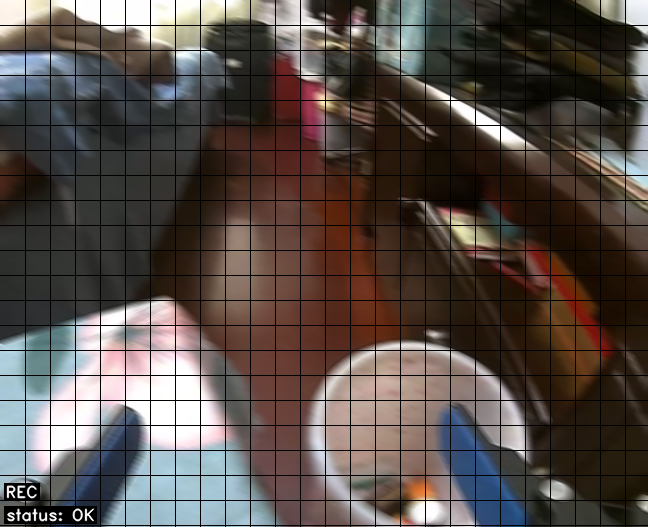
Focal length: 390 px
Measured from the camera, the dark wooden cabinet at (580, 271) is 37.5 cm away.
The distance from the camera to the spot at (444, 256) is 74.8 cm.
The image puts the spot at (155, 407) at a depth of 23.1 cm.
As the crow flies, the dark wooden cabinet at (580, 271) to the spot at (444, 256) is 37.8 cm.
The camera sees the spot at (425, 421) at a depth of 46.5 cm.
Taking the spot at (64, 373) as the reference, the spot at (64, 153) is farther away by 15.4 cm.
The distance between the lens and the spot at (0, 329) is 41.4 cm.
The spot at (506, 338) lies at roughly 53.8 cm from the camera.
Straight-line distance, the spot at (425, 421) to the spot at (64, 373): 42.0 cm.
